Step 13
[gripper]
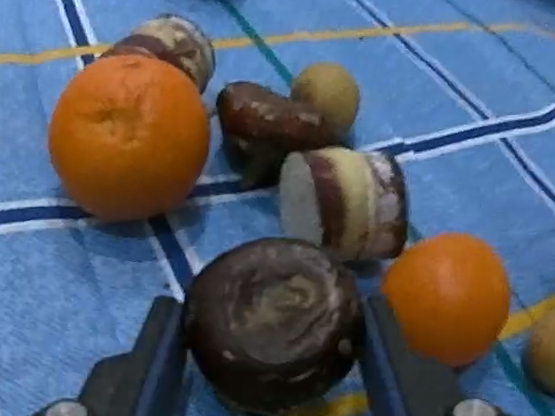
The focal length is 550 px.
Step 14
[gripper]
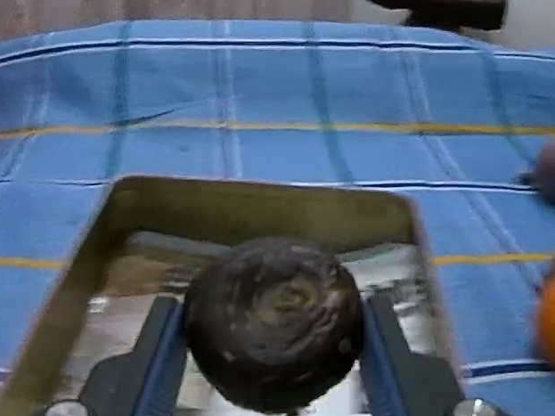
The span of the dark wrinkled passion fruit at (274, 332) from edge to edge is 0.038 m.
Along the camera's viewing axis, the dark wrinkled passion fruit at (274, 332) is 0.106 m out.
